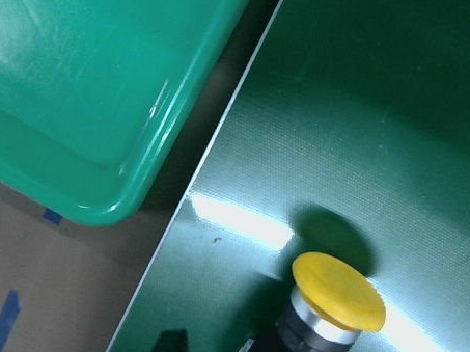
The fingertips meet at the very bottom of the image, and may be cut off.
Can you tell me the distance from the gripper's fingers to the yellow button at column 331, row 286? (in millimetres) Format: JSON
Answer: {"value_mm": 18}
